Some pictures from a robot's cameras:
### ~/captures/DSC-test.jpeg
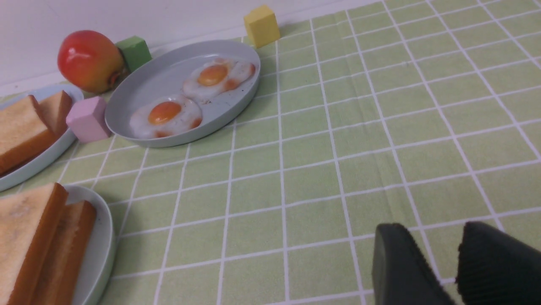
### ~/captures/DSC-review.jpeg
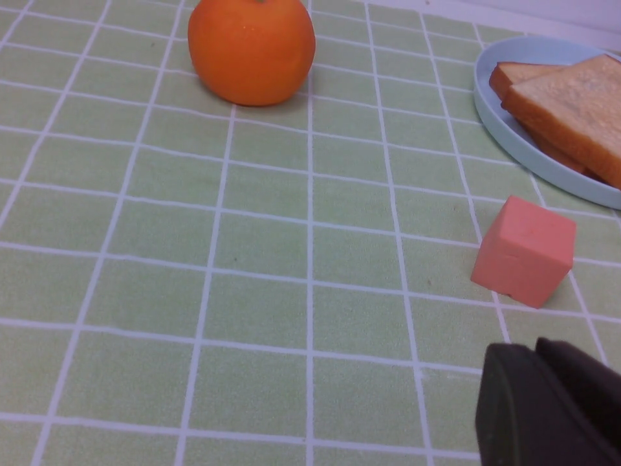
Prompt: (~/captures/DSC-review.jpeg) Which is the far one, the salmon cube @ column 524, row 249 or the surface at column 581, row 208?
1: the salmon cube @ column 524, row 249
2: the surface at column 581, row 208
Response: 2

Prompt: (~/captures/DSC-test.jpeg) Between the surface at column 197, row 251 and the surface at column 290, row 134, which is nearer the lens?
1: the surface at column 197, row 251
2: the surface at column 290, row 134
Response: 1

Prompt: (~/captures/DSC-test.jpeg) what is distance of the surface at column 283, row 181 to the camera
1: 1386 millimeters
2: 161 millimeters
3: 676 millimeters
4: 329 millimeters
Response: 4

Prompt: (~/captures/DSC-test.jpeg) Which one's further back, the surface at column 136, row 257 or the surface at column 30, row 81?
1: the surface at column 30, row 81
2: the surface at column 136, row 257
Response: 1

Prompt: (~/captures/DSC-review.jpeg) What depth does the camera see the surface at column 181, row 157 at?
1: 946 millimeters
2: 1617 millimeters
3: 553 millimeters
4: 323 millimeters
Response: 4

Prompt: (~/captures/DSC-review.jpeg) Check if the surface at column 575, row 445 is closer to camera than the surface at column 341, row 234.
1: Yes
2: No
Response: 1

